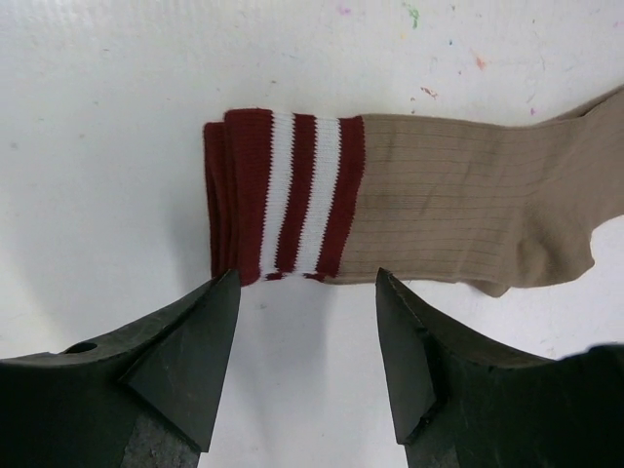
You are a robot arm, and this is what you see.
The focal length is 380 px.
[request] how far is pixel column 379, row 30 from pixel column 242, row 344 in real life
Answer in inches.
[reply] 6.1 in
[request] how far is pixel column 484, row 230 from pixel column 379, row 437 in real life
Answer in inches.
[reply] 6.1 in
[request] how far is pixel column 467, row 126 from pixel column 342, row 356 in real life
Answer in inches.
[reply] 5.4 in
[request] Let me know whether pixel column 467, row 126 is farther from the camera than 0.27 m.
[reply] no
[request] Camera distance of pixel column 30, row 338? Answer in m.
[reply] It's roughly 0.159 m from the lens.
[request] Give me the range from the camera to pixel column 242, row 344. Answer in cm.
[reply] I'd say 19.2 cm.
